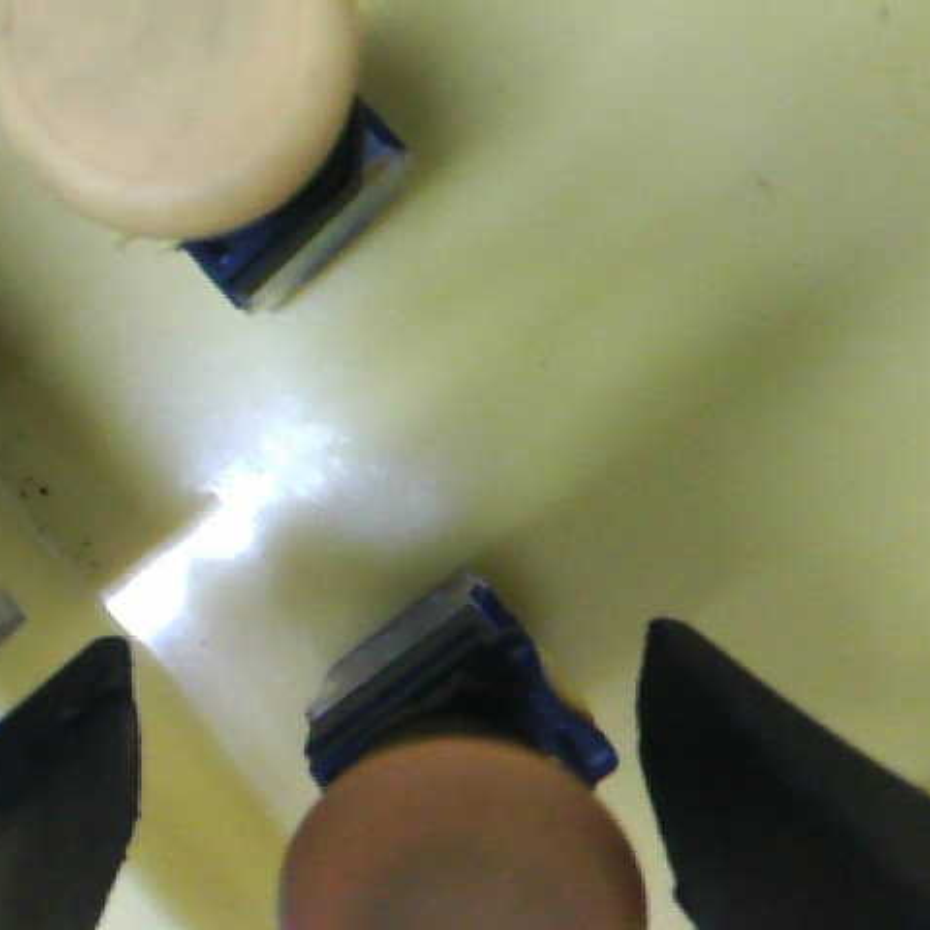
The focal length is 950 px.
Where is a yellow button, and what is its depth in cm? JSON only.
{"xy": [177, 117], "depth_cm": 9.7}
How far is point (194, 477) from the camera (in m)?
0.17
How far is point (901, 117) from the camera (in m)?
0.17
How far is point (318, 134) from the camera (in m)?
0.10
